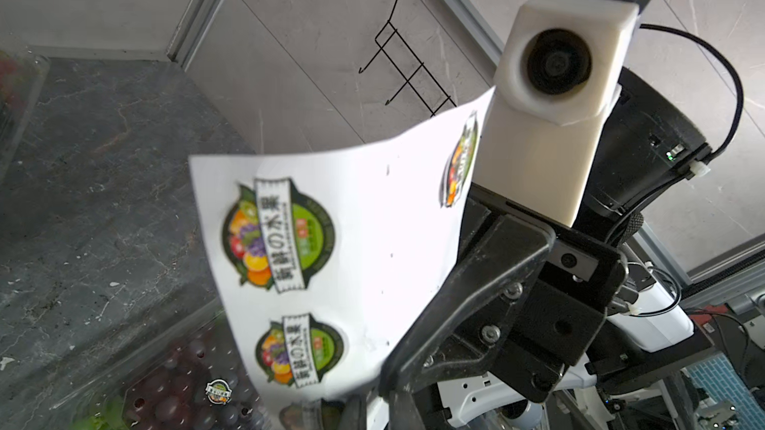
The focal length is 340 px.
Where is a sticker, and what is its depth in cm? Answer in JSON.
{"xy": [278, 228], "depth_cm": 5.7}
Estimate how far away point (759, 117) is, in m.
0.527
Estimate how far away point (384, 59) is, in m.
0.665
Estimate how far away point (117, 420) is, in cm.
28.5
